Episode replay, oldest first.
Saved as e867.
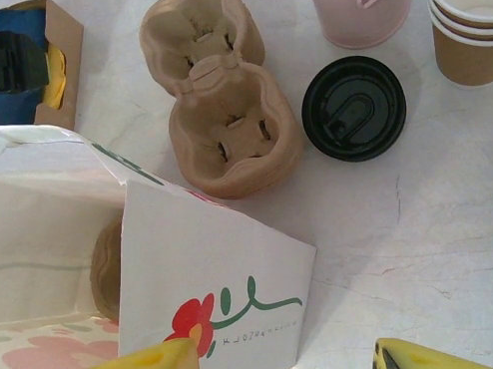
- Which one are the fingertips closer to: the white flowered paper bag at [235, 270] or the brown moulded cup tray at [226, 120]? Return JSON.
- {"answer": "white flowered paper bag"}
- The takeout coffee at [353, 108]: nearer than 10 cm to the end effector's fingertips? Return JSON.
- {"answer": false}
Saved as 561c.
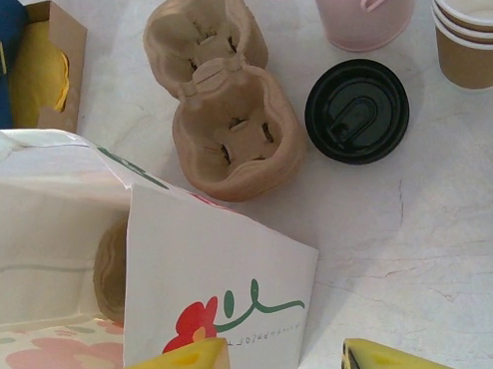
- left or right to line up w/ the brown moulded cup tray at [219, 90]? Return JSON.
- {"answer": "left"}
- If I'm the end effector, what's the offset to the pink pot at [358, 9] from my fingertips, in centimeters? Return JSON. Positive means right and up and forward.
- {"right_cm": 7, "up_cm": 8, "forward_cm": 31}
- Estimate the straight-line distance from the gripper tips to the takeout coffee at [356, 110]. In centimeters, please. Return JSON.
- {"answer_cm": 30}
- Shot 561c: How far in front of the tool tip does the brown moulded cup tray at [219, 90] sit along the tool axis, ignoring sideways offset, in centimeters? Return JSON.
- {"answer_cm": 29}
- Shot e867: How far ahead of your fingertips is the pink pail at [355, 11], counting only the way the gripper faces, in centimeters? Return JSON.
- {"answer_cm": 32}
